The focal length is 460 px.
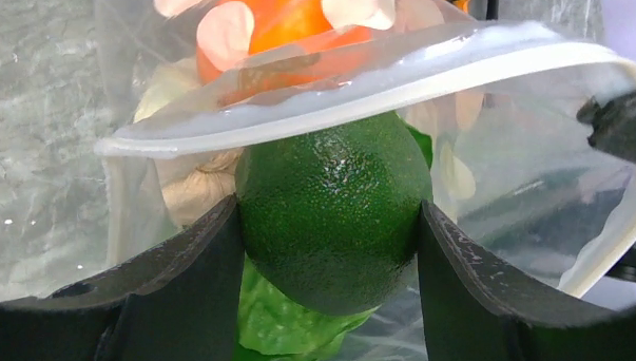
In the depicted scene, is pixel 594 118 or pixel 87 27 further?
pixel 87 27

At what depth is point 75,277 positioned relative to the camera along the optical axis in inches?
10.97

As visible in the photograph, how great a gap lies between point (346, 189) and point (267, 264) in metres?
0.033

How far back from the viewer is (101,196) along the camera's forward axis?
28.4cm

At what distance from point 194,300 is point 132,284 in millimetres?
15

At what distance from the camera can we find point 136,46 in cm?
29.1

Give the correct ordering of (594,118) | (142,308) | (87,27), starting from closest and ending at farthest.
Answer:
(142,308), (594,118), (87,27)

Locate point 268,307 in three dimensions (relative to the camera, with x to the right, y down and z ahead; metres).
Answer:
(-0.017, 0.045, 0.167)

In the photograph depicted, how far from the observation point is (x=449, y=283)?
0.094m

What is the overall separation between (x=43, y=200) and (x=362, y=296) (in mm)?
215

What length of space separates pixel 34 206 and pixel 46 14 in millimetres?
109

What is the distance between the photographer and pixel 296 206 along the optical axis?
0.409ft

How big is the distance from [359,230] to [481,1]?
43.4 centimetres

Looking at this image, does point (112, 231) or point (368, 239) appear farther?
point (112, 231)

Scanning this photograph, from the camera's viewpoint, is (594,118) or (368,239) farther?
(368,239)

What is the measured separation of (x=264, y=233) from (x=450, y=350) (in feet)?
0.198

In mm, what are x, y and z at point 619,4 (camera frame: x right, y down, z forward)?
(445, -259, 620)

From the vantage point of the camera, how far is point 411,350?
0.421m

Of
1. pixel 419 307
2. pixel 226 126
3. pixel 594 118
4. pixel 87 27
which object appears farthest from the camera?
pixel 419 307

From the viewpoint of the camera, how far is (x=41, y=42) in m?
0.265

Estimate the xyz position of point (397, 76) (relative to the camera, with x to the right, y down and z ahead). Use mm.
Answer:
(18, -23, 99)

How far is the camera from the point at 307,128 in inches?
4.27

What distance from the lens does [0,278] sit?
260 millimetres
